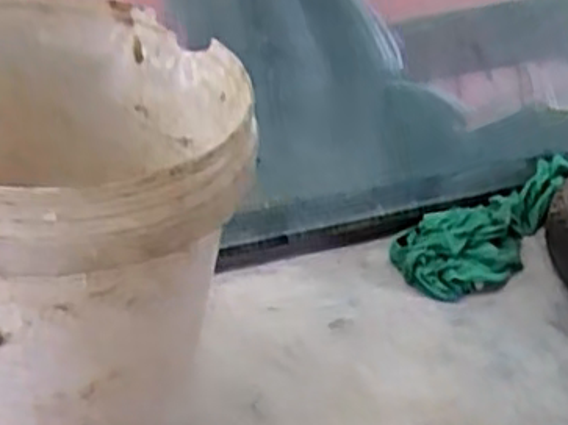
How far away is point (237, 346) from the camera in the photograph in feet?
3.107

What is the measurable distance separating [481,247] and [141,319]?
60.1 centimetres

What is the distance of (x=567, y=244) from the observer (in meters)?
1.095

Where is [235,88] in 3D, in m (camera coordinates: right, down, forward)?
(-0.038, -0.096, 0.709)

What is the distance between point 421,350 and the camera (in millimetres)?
988

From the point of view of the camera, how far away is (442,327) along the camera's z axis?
3.400ft

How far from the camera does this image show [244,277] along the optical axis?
1060mm

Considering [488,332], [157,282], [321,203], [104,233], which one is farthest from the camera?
[321,203]

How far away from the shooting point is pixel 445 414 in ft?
2.940

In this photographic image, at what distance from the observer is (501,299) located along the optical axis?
107.9 centimetres

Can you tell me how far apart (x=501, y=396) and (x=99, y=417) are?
1.506 ft

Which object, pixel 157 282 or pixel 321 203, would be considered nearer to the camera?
pixel 157 282

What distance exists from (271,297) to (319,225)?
131 mm

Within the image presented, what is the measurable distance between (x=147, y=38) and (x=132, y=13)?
0.093 feet

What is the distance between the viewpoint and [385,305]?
1055mm

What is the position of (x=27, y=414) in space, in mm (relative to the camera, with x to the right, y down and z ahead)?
(-181, 142, 619)

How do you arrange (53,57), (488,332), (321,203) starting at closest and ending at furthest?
1. (53,57)
2. (488,332)
3. (321,203)

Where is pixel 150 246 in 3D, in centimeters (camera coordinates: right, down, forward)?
(-8.3, 2.1, 56.2)

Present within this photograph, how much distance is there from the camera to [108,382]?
2.087 feet

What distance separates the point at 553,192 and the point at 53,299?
0.847 m

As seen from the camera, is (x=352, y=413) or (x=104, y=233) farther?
(x=352, y=413)

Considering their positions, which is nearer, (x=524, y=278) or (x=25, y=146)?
(x=25, y=146)

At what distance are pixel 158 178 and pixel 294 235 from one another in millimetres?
567
